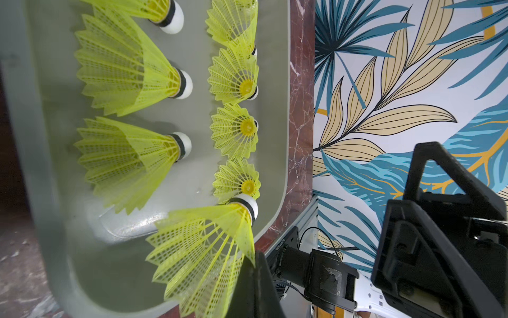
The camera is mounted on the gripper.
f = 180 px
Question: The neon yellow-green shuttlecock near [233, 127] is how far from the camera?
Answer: roughly 24.6 centimeters

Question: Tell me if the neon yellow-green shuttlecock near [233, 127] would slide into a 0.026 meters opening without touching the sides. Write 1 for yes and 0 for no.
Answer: 0

